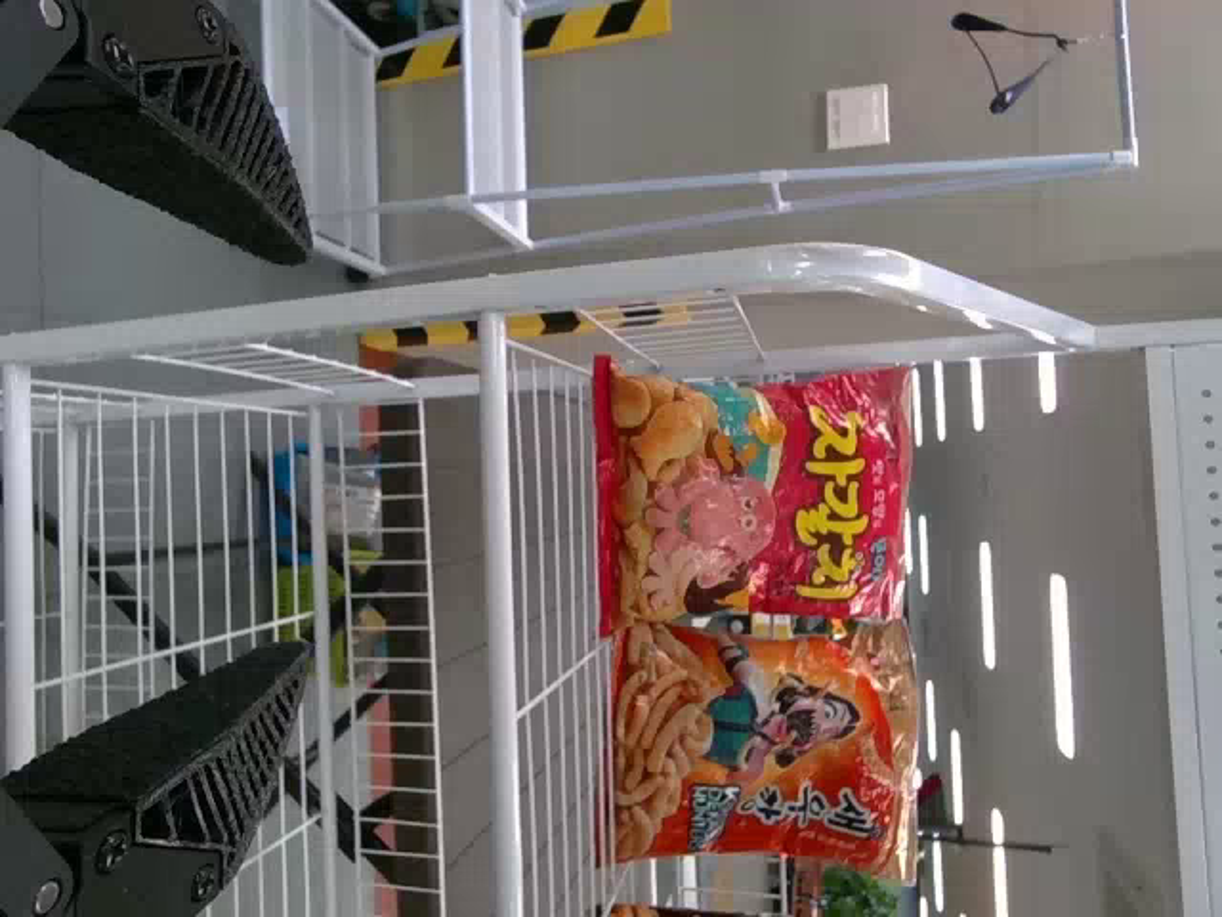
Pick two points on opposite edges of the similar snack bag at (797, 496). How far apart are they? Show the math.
True span: about 20.4 cm
Endpoints: (600, 496), (905, 496)
Span in the image = 905 - 600 = 305 px
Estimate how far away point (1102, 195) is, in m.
1.39
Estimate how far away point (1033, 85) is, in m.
1.43
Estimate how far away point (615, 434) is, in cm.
45.9
